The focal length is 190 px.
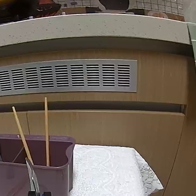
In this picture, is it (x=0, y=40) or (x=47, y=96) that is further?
(x=47, y=96)

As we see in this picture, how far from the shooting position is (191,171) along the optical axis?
1.849ft

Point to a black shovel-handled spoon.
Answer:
(32, 177)

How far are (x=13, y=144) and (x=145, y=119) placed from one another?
0.34 metres

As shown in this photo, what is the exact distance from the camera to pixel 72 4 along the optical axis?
925 millimetres

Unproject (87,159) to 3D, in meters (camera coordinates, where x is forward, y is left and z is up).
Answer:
(0.448, 0.022, -0.148)

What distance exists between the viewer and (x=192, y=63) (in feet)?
1.53

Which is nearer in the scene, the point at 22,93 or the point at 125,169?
the point at 125,169

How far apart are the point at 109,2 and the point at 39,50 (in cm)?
66.0

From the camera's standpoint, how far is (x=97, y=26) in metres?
0.41

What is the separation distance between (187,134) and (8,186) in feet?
1.61

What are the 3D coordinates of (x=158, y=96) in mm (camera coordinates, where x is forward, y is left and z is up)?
(489, -160, 11)

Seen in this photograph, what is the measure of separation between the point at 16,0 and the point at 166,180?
0.79 meters

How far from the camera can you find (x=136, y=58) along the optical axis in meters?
0.46

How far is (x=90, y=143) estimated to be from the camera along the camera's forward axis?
52.2cm

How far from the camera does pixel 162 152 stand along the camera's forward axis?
53.5 centimetres

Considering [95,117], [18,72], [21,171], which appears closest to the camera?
[21,171]

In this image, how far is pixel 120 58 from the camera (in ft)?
1.51
